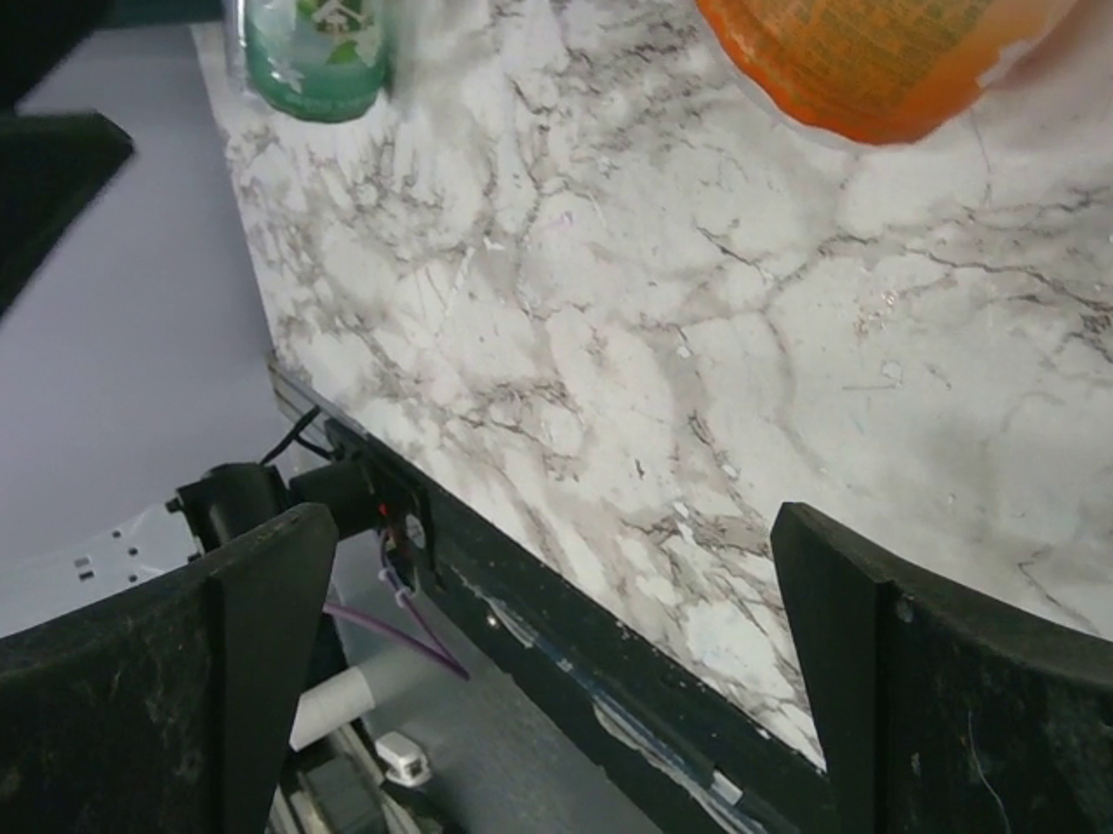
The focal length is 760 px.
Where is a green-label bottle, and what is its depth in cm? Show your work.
Location: (313, 39)
Edge pixels: (247, 60), (388, 60)
Apparent span = 388 - 247 = 141 px
True span ~ 6.4 cm
Distance = focal length * true span / apparent span = 760 * 6.4 / 141 = 34.5 cm
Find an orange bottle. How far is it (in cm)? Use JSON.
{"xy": [872, 68], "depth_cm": 12.7}
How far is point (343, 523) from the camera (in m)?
0.589
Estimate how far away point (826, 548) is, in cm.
11.9
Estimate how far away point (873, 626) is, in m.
0.100
